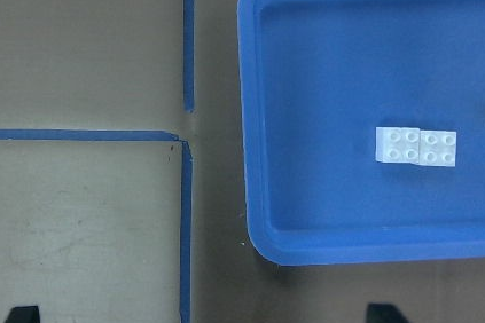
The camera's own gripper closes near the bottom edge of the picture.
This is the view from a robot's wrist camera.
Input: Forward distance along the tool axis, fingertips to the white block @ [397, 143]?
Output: Around 32.4 centimetres to go.
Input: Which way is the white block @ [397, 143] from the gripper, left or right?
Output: Right, that's it.
